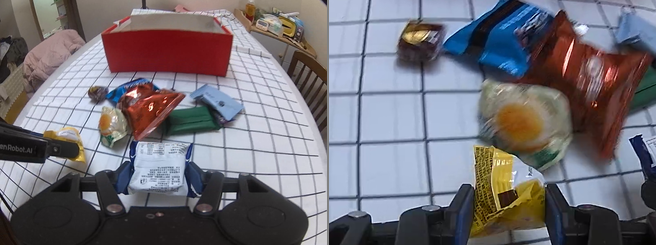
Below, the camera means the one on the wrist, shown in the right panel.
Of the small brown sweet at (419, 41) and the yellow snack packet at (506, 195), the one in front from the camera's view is the yellow snack packet.
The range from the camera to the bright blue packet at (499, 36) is 0.244 m.
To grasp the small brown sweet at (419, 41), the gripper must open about 0.032 m.
